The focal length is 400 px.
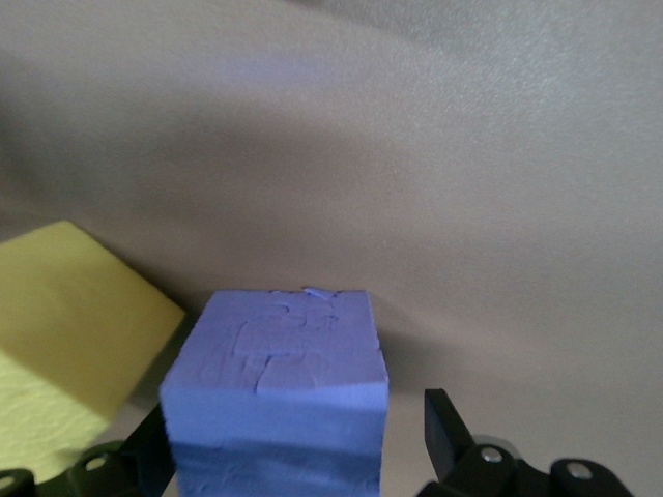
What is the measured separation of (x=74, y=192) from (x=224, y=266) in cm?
6.1

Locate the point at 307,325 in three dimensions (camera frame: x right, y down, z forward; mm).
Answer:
(-9, 25, 135)

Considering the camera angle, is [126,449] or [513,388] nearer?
[126,449]

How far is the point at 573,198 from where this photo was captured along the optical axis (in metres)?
0.146

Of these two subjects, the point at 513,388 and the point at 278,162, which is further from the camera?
the point at 513,388

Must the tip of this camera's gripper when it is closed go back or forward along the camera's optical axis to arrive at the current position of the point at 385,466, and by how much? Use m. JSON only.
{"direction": "forward", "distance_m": 0.027}

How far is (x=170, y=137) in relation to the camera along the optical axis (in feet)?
0.461

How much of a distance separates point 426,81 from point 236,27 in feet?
0.211

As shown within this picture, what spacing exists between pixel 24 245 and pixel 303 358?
0.330 feet

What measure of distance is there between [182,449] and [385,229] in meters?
0.097

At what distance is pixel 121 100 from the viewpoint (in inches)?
5.37

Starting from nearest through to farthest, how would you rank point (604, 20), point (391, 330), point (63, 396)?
point (63, 396) < point (604, 20) < point (391, 330)

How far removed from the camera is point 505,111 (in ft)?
0.447

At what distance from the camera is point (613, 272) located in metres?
0.156

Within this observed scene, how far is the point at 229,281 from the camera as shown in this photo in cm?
15.9

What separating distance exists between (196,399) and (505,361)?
0.418 ft

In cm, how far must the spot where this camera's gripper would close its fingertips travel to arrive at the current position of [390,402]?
3.9

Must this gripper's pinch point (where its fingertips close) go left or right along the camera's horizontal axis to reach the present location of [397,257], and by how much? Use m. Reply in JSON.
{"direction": "right", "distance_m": 0.035}

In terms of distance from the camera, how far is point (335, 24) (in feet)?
0.420

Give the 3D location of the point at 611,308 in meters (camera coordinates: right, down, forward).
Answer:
(0.112, 0.023, 0.161)

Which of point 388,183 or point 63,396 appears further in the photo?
point 388,183

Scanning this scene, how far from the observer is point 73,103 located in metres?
0.137

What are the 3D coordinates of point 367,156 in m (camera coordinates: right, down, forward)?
(0.012, -0.033, 0.142)

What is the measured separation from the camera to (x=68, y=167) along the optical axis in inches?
5.69

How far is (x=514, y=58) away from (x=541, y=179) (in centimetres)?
4.3

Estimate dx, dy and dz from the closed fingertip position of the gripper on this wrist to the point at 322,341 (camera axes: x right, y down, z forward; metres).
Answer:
(0.007, -0.031, -0.038)

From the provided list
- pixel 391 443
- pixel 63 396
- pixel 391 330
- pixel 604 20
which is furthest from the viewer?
pixel 391 443
